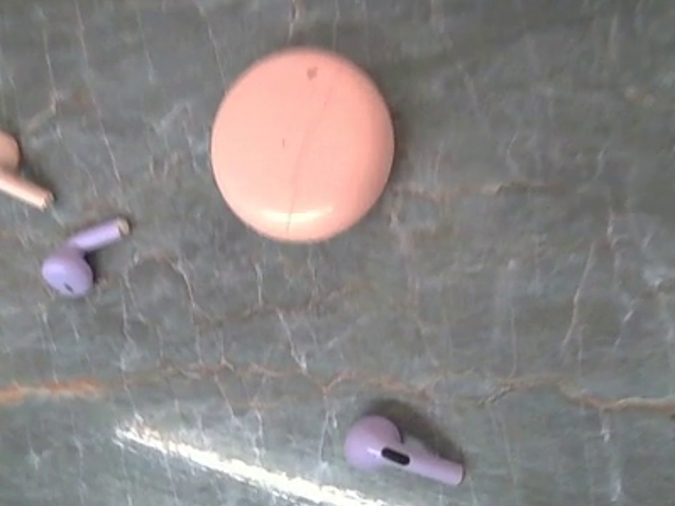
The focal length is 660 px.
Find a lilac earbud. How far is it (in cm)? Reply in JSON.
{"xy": [66, 273], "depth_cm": 21.1}
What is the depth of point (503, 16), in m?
0.165
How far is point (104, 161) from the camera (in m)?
0.213
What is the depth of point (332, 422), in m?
0.195
